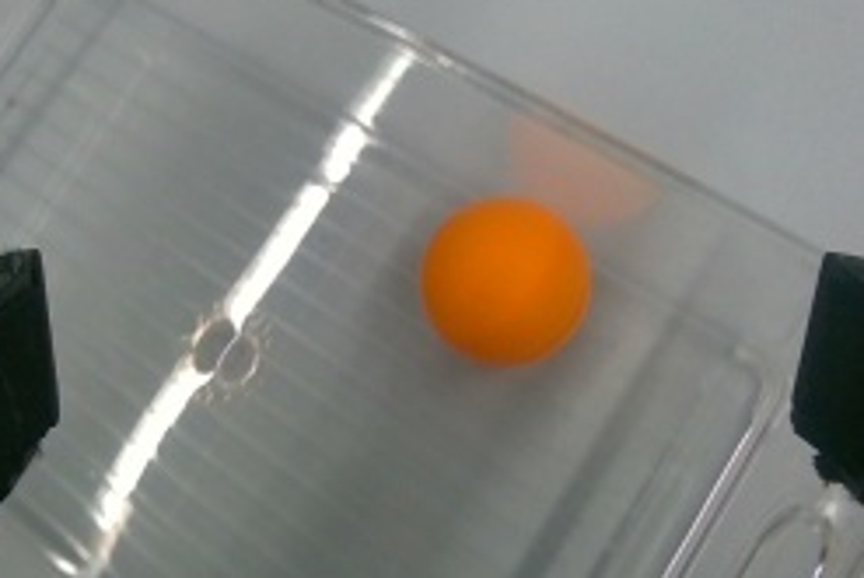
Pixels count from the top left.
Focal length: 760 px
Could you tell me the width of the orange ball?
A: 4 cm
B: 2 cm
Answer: A
